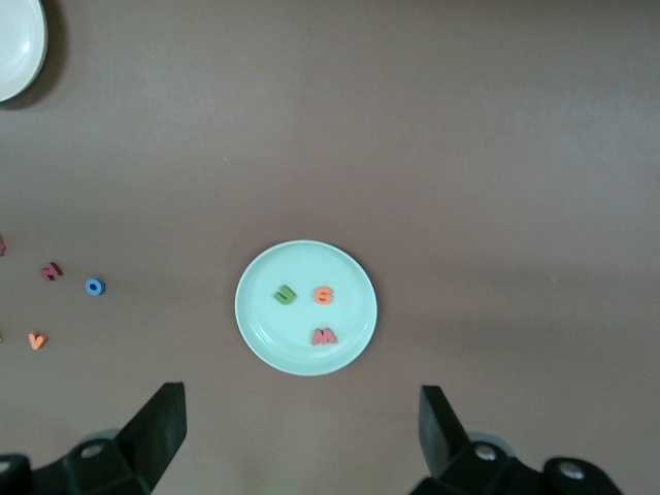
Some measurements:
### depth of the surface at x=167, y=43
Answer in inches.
21 inches

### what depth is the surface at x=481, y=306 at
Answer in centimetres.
56 centimetres

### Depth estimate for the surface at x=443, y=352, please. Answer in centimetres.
58 centimetres

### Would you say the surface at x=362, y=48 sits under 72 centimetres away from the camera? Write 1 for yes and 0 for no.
1

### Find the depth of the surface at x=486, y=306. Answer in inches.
22 inches

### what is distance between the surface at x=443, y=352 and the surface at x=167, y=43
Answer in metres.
0.57 metres

